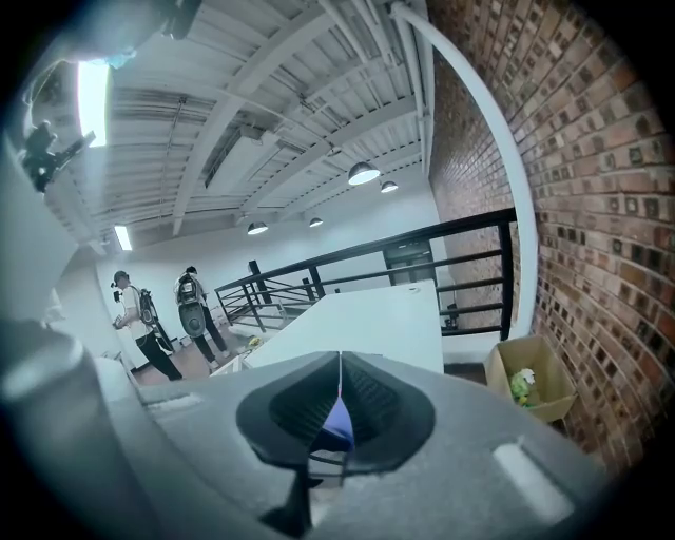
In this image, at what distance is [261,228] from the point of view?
3.765m

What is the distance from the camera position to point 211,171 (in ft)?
6.370

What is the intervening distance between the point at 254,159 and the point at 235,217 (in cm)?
319.5

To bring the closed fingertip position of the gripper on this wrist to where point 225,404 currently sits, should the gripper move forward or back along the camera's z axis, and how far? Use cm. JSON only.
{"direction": "back", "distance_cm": 6.2}

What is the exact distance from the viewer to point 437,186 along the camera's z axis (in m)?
3.570

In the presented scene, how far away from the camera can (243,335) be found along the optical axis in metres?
2.693

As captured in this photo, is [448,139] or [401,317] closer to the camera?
[401,317]

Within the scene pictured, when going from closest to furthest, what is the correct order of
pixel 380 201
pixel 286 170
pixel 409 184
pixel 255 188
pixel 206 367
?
pixel 206 367
pixel 286 170
pixel 255 188
pixel 409 184
pixel 380 201

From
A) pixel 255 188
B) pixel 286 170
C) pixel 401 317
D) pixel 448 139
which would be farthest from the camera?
pixel 255 188

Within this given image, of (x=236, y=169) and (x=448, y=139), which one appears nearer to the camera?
(x=448, y=139)

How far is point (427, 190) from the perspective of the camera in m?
4.967

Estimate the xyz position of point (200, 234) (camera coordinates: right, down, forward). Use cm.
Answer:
(-391.0, -107.3, 367.0)

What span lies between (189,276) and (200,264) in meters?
2.641

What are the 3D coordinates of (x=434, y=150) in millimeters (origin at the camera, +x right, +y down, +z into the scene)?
(1891, -2408, 2413)

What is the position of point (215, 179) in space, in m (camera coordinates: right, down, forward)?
(-2.000, -1.513, 2.015)

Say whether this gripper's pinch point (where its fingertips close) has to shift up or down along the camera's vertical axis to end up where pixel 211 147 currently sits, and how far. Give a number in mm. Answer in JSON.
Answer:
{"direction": "up", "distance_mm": 1591}

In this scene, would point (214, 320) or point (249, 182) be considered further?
point (214, 320)

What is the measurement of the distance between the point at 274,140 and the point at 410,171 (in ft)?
16.959

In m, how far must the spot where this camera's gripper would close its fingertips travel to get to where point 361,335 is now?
0.392

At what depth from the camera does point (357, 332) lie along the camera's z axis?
489mm

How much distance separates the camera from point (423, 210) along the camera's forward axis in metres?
5.283

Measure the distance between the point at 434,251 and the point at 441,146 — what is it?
472.8 centimetres

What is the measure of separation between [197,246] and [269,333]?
3574 mm

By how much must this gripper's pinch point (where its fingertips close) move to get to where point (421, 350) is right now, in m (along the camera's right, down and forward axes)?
(0.198, 0.127, 0.214)

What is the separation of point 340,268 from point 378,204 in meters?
3.140

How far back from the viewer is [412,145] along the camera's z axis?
334.3cm

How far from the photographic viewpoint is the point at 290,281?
5.724 metres
